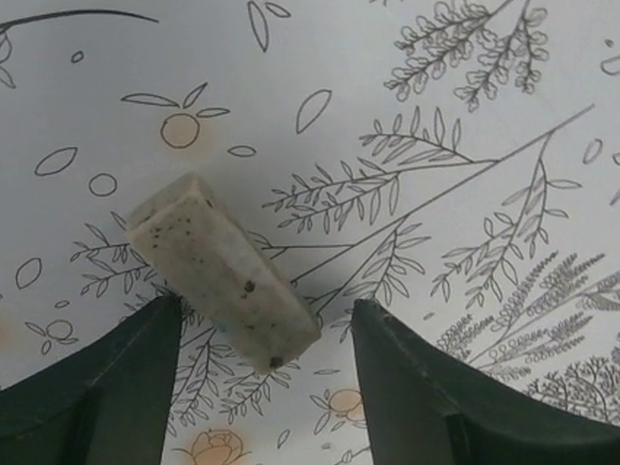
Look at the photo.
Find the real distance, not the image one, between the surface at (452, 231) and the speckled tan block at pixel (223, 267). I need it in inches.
2.3 inches.
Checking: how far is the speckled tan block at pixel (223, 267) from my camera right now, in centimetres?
13.1 centimetres.
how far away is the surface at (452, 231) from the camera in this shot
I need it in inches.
5.9 inches.
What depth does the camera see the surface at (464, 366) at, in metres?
0.099 metres.
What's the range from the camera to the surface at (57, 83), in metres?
0.116 metres.
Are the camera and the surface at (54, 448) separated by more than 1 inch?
Yep.
